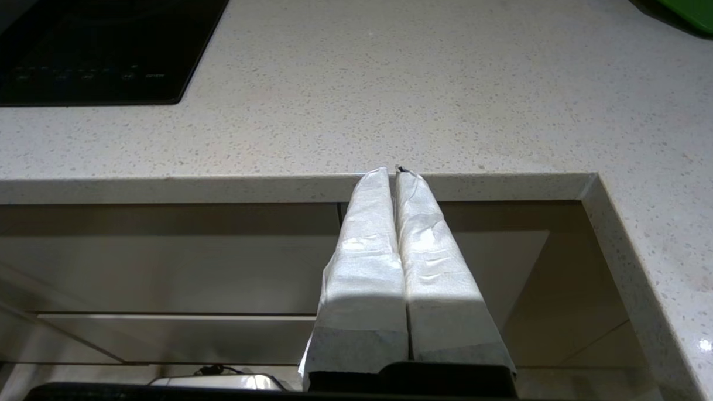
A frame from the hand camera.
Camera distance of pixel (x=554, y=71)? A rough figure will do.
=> 38cm
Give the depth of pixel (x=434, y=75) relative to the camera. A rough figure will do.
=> 38cm
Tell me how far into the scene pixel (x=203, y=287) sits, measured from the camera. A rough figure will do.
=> 49cm
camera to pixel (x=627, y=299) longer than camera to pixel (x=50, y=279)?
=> no
